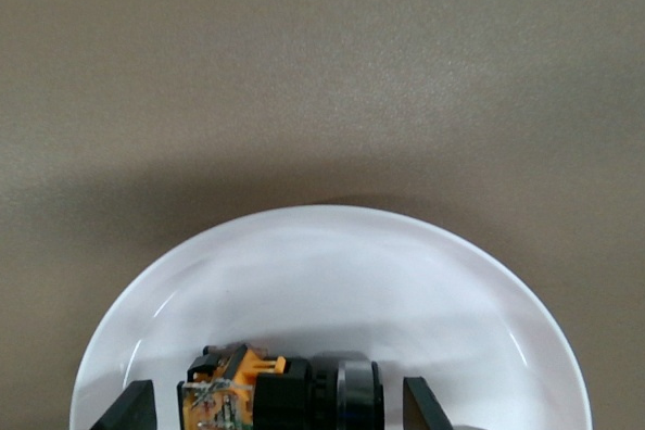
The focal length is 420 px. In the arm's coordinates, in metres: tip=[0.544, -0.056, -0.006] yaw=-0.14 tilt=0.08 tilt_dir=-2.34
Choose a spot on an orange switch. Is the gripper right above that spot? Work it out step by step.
Orange switch: at (266, 412)
Going straight down, the gripper lands at: (278, 385)
Offset right in the image ≈ -0.001 m
Offset up in the image ≈ 0.008 m, after correcting for the viewing angle (in raw pixels, the point is below the landing spot)
Image right, in the arm's axes = (cos(yaw), sin(yaw)) = (cos(-0.14), sin(-0.14)) = (0.990, -0.140)
Image up, in the arm's axes = (-sin(yaw), cos(yaw)) = (0.140, 0.990)
Move = offset right × image right + offset up × image up = -0.001 × (0.990, -0.140) + 0.008 × (0.140, 0.990) = (0.000, 0.008) m
New position = tip + move = (0.544, -0.056) + (0.000, 0.008) = (0.544, -0.048) m
Length of the move = √(0.000² + 0.008²) = 0.008 m
Lined up (within 0.02 m)? 0.008 < 0.02, so yes
